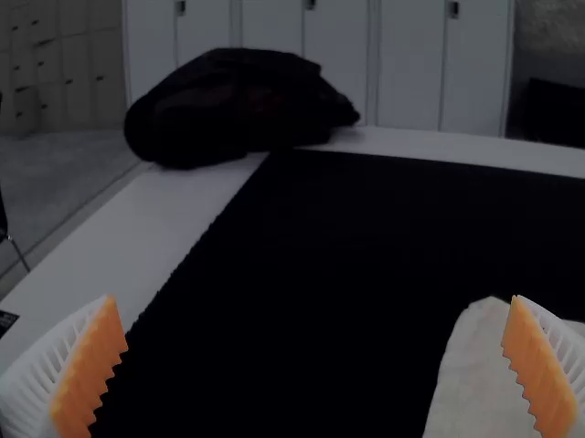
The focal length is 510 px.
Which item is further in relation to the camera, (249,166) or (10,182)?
(10,182)

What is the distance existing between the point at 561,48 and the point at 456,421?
409.3cm

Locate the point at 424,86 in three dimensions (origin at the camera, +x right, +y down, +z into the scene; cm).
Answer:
(75.9, -102.2, 343.8)

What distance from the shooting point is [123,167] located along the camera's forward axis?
10.103 ft

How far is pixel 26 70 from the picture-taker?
3754 mm

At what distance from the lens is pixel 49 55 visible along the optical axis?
3.67 meters

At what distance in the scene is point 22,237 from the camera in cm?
215.3

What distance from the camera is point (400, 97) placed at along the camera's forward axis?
11.520ft

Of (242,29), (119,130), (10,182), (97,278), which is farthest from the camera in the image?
(119,130)

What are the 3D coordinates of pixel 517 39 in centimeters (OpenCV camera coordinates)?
(163.4, -155.1, 357.2)

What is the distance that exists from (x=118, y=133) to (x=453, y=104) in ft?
8.88

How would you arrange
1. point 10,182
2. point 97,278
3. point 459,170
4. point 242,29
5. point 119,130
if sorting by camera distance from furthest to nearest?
point 119,130 > point 242,29 > point 10,182 > point 459,170 > point 97,278

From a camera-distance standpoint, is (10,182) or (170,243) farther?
(10,182)

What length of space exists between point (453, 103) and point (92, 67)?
297.3 cm

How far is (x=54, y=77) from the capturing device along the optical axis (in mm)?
3778

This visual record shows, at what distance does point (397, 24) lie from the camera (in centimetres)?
324.4

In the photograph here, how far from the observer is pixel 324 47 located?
11.208 feet

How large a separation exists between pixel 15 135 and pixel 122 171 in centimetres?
214.6

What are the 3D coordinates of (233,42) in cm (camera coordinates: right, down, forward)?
(-63.8, -138.6, 348.7)

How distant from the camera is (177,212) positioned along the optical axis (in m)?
0.70

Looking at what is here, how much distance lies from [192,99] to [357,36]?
2.83 metres

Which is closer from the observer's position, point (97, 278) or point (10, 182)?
point (97, 278)

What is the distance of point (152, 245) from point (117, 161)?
2860 millimetres
